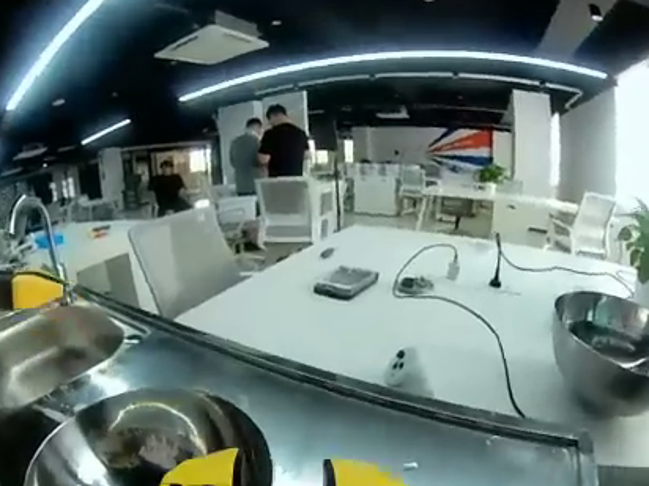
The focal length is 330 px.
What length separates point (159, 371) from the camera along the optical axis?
41.9 centimetres

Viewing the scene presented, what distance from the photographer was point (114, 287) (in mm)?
2049

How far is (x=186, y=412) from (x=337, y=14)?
153.00 inches

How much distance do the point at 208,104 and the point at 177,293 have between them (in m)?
5.133

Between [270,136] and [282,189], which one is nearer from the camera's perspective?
[282,189]

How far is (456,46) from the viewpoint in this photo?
357.0cm

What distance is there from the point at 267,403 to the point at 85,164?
6869 mm

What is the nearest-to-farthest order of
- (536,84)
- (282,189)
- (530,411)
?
(530,411), (282,189), (536,84)

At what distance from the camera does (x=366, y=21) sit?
10.453ft

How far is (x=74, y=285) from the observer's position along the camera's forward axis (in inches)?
29.90

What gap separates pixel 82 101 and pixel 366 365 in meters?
5.523

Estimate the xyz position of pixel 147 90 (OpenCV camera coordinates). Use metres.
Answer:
(-2.612, -2.476, 4.237)

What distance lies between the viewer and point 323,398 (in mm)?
373

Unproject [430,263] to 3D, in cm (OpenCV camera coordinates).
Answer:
(33.9, 5.8, 102.6)

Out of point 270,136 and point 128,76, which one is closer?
point 270,136

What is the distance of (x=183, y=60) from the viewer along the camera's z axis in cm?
329.1

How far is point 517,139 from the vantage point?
4716 mm

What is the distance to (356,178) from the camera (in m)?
5.847

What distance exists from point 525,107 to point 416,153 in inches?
87.76

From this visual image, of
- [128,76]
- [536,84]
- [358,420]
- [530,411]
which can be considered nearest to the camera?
[358,420]

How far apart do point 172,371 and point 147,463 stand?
24.2 centimetres

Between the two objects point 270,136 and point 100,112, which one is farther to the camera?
point 100,112

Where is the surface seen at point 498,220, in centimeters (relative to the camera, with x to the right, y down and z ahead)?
(181.3, -28.5, 315.1)
